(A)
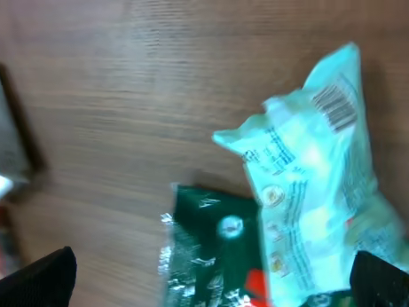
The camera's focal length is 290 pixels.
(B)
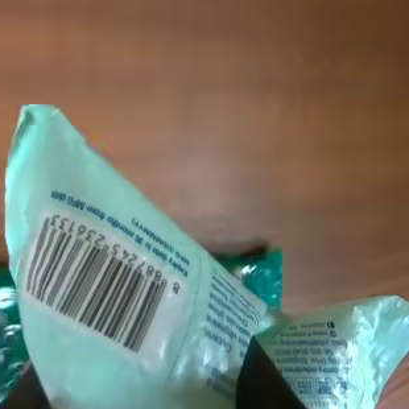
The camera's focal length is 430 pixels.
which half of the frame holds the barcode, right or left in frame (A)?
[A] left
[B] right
[B] right
